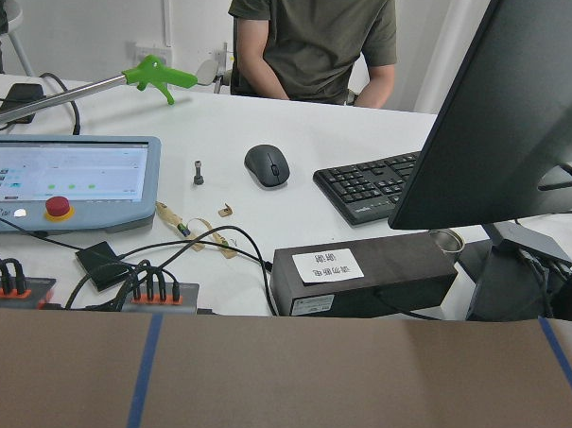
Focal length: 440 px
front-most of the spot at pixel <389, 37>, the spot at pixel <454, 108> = The spot at pixel <454, 108>
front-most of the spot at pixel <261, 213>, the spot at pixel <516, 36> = The spot at pixel <516, 36>
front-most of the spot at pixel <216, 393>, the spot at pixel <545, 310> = The spot at pixel <216, 393>
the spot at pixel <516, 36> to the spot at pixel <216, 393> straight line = 384 millimeters
